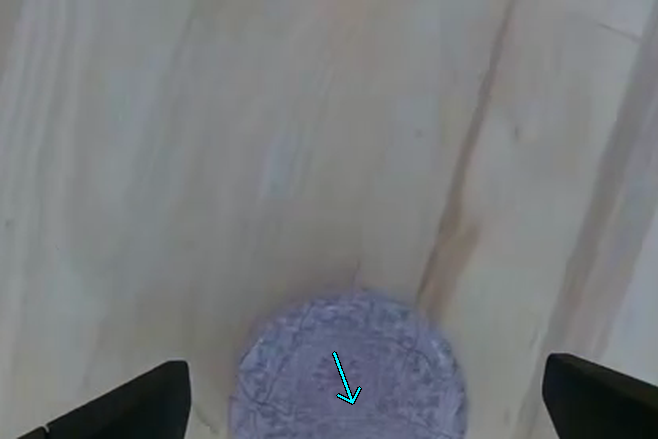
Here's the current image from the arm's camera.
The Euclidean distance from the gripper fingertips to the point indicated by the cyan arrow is 2 centimetres.
